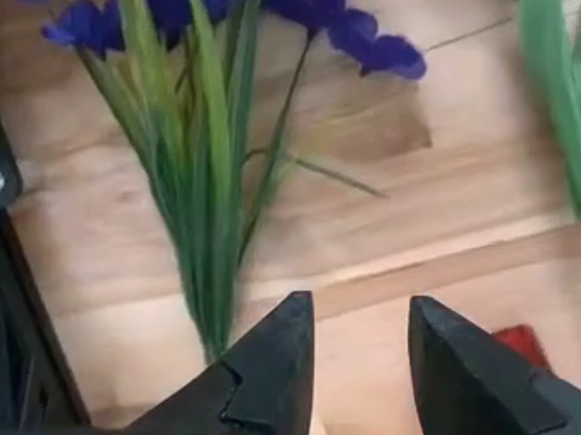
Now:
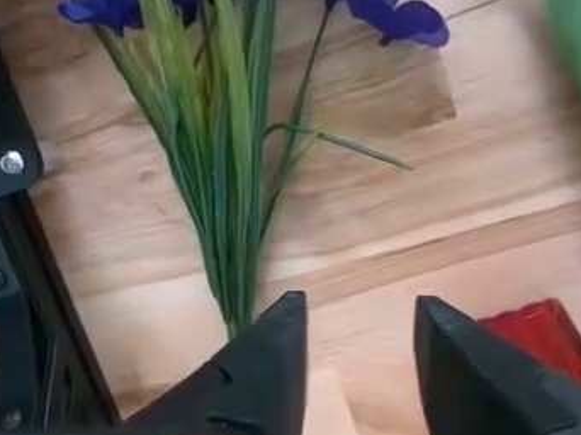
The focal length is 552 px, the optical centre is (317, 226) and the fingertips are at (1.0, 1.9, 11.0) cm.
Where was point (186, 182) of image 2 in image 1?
[165, 202]
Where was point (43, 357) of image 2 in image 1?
[18, 375]
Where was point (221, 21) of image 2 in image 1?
[203, 49]
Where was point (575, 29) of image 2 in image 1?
[547, 65]
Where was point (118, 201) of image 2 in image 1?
[97, 220]
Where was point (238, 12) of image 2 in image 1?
[220, 40]
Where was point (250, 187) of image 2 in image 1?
[230, 208]
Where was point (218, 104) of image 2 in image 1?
[198, 127]
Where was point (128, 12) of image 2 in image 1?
[110, 37]
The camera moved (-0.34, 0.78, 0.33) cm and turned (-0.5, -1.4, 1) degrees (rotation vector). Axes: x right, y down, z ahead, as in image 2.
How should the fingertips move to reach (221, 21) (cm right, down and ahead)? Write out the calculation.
Match in image 1: (203, 49)
Lens distortion: small
With the camera's turn undone = (203, 49) rotated by (0.5, 1.4, -1) degrees = (214, 46)
Disparity in y = 46 − 21 = 25 px
Pixels from centre = 46 − 226 = -180 px
Depth = (focal length × move down − pixels from centre × move ahead) ÷ disparity = (552 × 0.78 − (-180) × 0.33) ÷ 25 = (430.56 − (-59.4)) ÷ 25 = 489.96 ÷ 25 = 19.6 cm
Right of the camera = (x − centre x) × depth ÷ focal length = (221 − 317) × 19.6 ÷ 552 = -3.4 cm
Down from the camera = (y − centre y) × depth ÷ focal length = (21 − 226) × 19.6 ÷ 552 = -7.3 cm
Offset = (right, down, depth) − fingertips = (-3.4, -7.3, 19.6) − (1.0, 1.9, 11.0) = (-4.4, -9.2, 8.6) cm
Between the fingers? no
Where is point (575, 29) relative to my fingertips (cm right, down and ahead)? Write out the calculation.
Match in image 1: (547, 65)
Lens distortion: small
With the camera's turn undone = (547, 65) rotated by (0.5, 1.4, -1) degrees = (561, 54)
Disparity in y = 54 − 29 = 25 px
Pixels from centre = 54 − 226 = -172 px
Depth = (focal length × move down − pixels from centre × move ahead) ÷ disparity = (552 × 0.78 − (-172) × 0.33) ÷ 25 = (430.56 − (-56.76)) ÷ 25 = 487.32 ÷ 25 = 19.5 cm
Right of the camera = (x − centre x) × depth ÷ focal length = (575 − 317) × 19.5 ÷ 552 = 9.1 cm
Down from the camera = (y − centre y) × depth ÷ focal length = (29 − 226) × 19.5 ÷ 552 = -7.0 cm
Offset = (right, down, depth) − fingertips = (9.1, -7.0, 19.5) − (1.0, 1.9, 11.0) = (8.1, -8.9, 8.5) cm
Between the fingers? no
